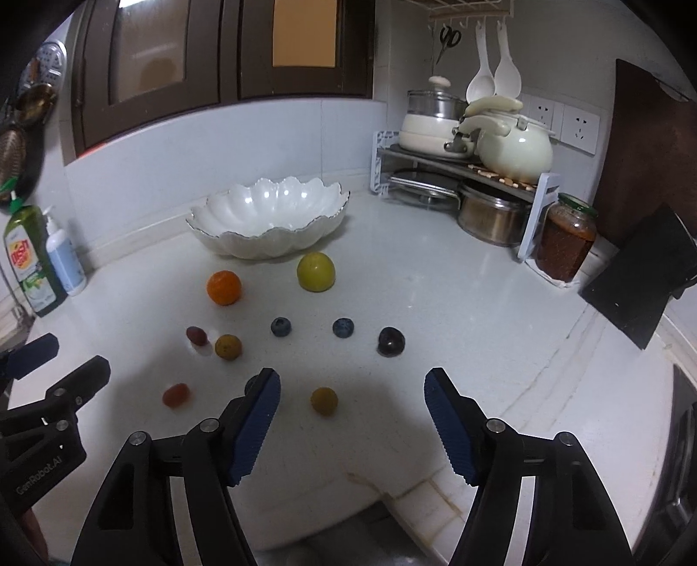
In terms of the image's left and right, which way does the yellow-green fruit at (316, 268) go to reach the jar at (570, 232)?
right
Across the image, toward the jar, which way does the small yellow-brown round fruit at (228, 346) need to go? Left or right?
right
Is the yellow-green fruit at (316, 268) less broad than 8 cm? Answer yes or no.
yes
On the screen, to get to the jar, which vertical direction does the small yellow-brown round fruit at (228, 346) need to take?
up
